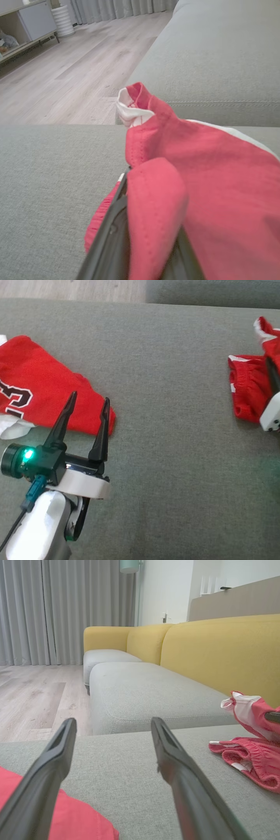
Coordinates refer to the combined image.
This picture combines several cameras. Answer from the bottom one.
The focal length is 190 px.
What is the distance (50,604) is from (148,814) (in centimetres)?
365.4

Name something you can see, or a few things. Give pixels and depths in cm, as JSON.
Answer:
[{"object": "yellow backrest", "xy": [252, 653], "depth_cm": 81.7}, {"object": "shorts", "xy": [252, 758], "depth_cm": 28.5}]

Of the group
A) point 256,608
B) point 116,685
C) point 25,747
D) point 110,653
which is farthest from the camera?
point 110,653

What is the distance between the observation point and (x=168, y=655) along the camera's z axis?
1.566 m

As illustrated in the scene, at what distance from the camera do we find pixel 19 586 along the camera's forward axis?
2.841 meters

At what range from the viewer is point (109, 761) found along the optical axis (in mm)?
315

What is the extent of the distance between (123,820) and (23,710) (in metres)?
1.458

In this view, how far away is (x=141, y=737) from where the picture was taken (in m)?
0.415

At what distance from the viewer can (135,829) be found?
202 millimetres

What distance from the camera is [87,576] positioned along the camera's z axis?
3109 mm

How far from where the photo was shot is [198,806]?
0.208 feet

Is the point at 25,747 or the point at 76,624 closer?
the point at 25,747

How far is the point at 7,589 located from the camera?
9.182 ft

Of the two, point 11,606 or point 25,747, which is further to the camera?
point 11,606

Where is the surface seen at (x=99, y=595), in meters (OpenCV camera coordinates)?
(-0.697, -1.795, 3.254)

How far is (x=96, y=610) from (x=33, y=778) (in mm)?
3696

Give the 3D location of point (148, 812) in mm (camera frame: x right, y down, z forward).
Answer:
(10, 136, 225)

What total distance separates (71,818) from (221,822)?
0.175m
